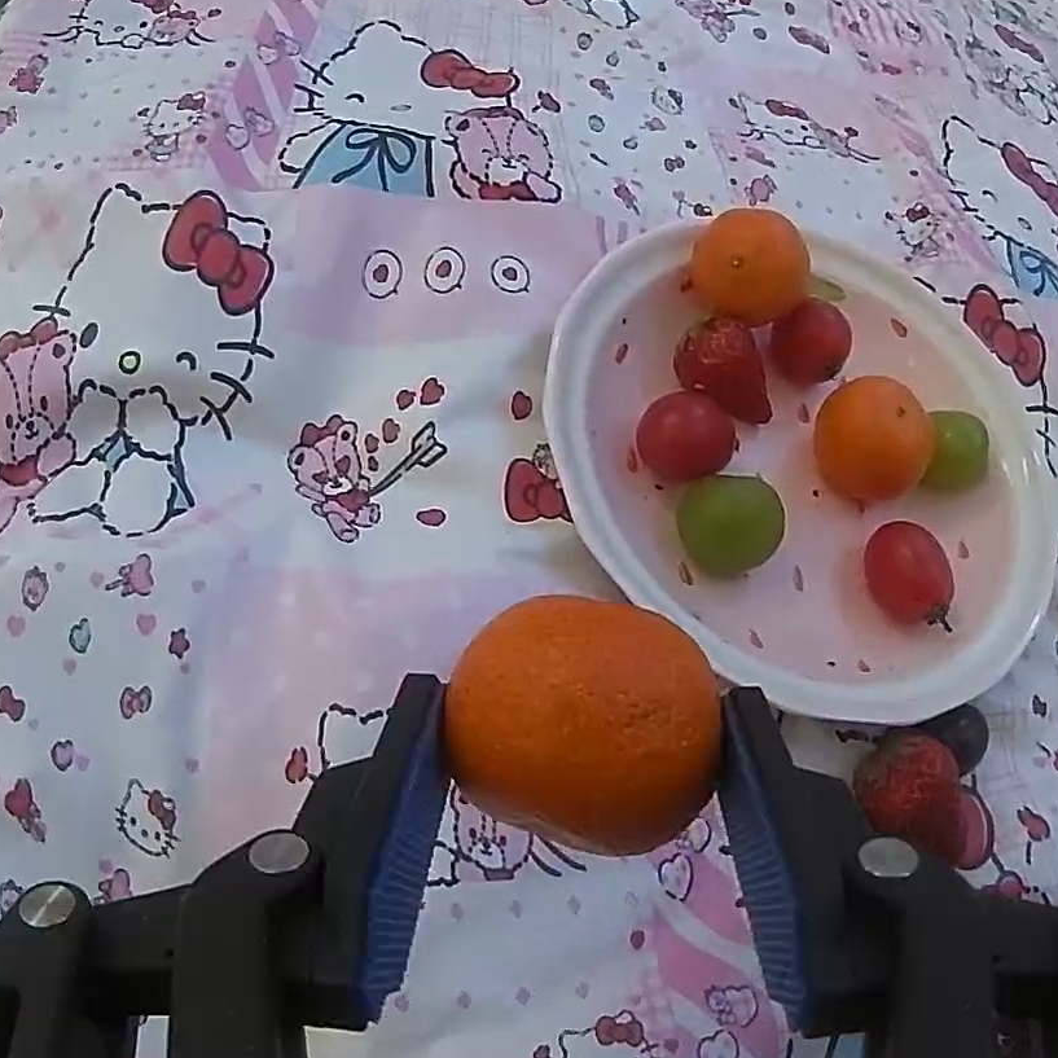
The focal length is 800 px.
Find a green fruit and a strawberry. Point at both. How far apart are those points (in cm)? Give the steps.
Green fruit: pixel (729, 521), depth: about 23.9 cm
Strawberry: pixel (715, 358), depth: about 26.5 cm
Offset in the image plane: about 5.4 cm
Depth offset = 26.5 - 23.9 = 2.6 cm
Distance = sqrt(offset in the image plane^2 + depth offset^2) = sqrt(5.4^2 + 2.6^2) = 6.0 cm
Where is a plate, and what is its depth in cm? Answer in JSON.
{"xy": [794, 627], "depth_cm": 24.9}
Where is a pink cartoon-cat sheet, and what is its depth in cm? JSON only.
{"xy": [132, 434], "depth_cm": 22.0}
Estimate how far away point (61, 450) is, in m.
0.212
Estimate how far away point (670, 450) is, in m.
0.251
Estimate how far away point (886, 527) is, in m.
0.259
